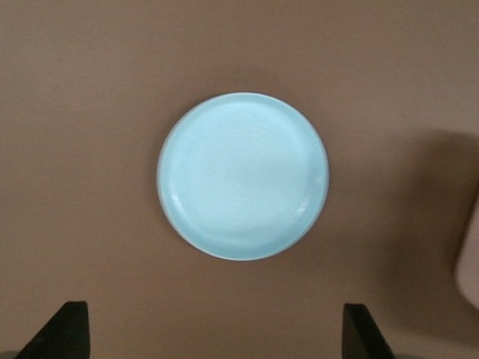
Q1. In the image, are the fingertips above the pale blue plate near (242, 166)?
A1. no

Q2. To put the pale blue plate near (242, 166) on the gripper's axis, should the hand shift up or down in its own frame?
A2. up

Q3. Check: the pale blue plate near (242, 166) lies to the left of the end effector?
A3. no

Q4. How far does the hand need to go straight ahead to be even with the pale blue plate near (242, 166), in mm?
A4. approximately 326 mm

